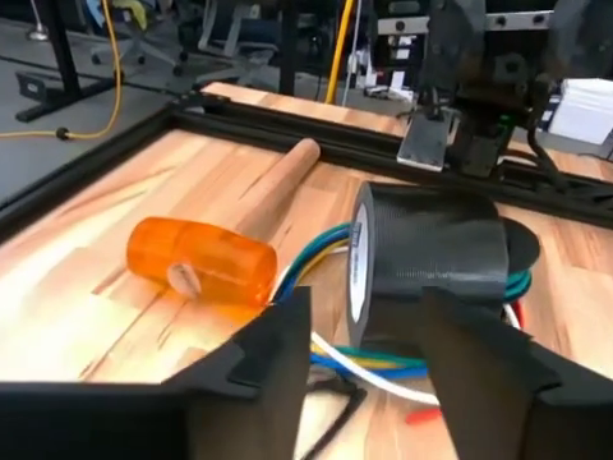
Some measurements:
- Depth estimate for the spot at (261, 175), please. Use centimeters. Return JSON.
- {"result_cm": 44.9}
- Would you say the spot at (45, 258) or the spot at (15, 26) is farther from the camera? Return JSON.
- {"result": "spot at (15, 26)"}
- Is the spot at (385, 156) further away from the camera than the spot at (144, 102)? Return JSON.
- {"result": false}
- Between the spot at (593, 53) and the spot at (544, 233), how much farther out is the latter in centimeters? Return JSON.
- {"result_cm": 18.2}
